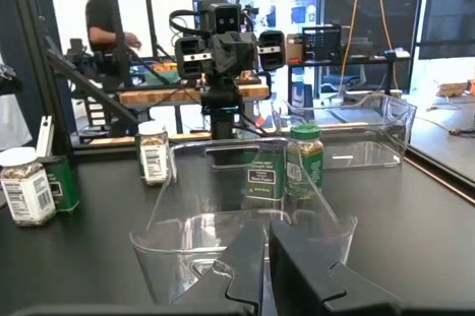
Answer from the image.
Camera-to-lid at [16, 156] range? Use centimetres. approximately 37.6cm
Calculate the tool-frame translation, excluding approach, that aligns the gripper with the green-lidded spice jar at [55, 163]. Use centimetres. 24.1cm to the left / 6.7cm down
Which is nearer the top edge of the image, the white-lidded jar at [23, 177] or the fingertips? the white-lidded jar at [23, 177]
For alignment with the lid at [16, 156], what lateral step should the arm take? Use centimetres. 26.8cm to the left
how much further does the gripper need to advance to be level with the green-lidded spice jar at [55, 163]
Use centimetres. approximately 29.2cm
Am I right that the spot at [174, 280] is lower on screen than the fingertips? yes
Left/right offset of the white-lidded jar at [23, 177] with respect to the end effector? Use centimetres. 25.8cm to the left
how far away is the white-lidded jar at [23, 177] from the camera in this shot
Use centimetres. approximately 37.4cm
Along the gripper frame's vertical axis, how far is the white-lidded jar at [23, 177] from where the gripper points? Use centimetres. 7.2cm down
